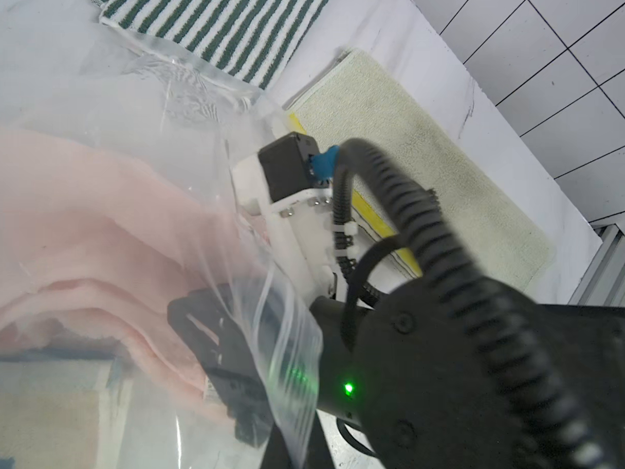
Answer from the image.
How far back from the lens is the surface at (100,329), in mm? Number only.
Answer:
231
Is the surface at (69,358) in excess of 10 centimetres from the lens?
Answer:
Yes.
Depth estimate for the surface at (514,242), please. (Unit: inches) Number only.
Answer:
18
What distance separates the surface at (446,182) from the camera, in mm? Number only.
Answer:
442
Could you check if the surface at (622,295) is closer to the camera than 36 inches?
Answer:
Yes.
